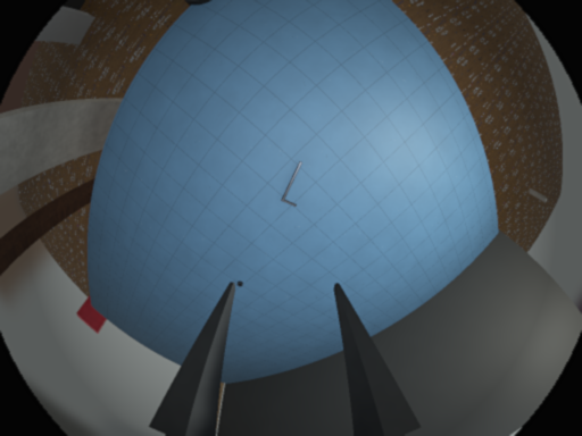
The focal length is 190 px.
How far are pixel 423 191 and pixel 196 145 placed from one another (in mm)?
442

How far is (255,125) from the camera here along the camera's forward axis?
281mm

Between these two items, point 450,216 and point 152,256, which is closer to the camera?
point 450,216

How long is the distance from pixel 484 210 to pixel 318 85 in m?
0.544

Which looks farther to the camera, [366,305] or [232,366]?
[232,366]

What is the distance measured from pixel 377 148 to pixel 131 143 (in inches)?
18.60

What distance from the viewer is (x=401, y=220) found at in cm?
36.1

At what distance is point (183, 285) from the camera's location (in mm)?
444

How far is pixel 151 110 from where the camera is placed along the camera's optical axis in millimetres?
253

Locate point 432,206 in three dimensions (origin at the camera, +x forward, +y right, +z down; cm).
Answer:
(34.5, 30.9, -2.6)

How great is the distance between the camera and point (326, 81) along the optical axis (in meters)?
0.248

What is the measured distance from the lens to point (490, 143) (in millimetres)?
1013

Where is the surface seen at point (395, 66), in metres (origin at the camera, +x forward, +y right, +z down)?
(0.226, 0.178, -0.260)

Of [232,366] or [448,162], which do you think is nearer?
[448,162]

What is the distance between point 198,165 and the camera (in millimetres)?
307

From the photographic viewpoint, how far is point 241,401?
2.342ft

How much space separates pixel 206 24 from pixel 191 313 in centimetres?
72.8
